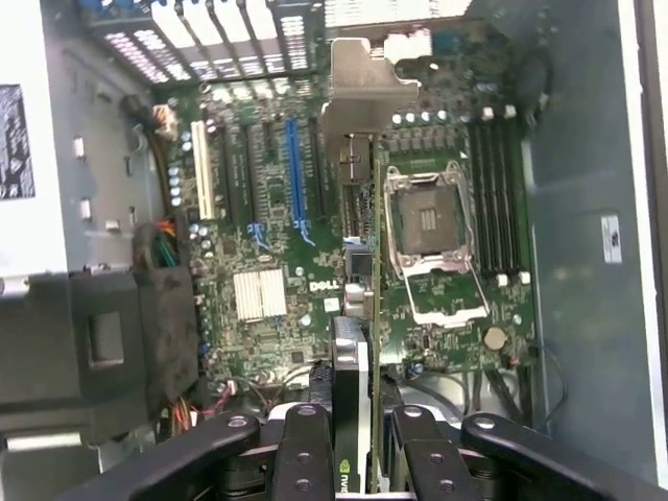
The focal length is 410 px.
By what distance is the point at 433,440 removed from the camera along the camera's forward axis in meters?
0.09

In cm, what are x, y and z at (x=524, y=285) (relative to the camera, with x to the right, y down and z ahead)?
(17.6, 2.8, 37.7)

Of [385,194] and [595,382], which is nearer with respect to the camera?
[595,382]

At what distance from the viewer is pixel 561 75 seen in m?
0.30

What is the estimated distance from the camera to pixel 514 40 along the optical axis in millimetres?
333

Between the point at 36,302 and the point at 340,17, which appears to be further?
the point at 340,17

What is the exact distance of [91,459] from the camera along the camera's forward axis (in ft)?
0.80

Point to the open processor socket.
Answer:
[428,235]

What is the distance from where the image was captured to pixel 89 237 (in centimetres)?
25.5

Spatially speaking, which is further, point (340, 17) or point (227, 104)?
point (227, 104)

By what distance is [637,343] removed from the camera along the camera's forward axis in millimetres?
241

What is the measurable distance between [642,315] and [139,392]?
0.31 m

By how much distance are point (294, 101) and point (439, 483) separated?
35.4 centimetres

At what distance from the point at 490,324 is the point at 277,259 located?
8.05 inches

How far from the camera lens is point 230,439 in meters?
0.09

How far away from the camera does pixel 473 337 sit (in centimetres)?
37.8

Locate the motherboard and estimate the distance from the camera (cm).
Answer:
[318, 285], 37.6 cm

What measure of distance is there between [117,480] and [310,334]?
0.998 feet

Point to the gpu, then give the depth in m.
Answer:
(350, 356), 0.131 m

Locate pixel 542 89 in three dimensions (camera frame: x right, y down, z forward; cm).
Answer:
(17.0, -13.5, 33.1)
